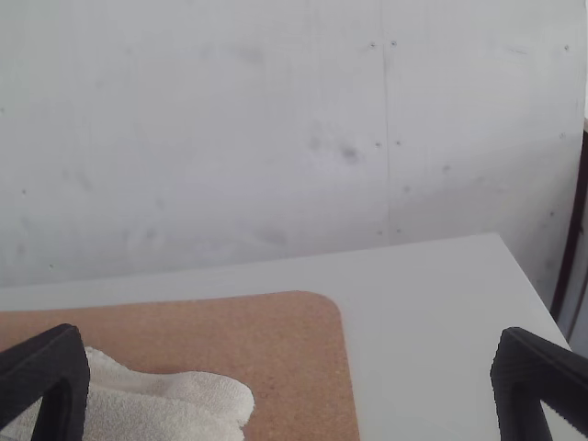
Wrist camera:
**Question:** So how far away from us is pixel (141,126) in this picture? Tell me briefly.
**Answer:** That's 702 millimetres.

**Question:** Quick check: how far is pixel (447,112) from pixel (141,126)? Tell me briefly.
**Answer:** Around 461 millimetres.

**Question:** How far is pixel (238,40) from where the picture was taken? Tell me briefly.
**Answer:** The camera is 649 millimetres from pixel (238,40).

**Question:** Give the 3D distance separating pixel (441,315) and pixel (566,46). Tell me briefly.
**Answer:** Straight line: 546 millimetres.

**Question:** How far into the scene is pixel (459,333), counting from the camera? Tell me briefly.
**Answer:** Close to 410 millimetres.

**Question:** What is the true 3D distance from pixel (459,333) to pixel (125,16)? Tell me briefly.
**Answer:** roughly 581 millimetres

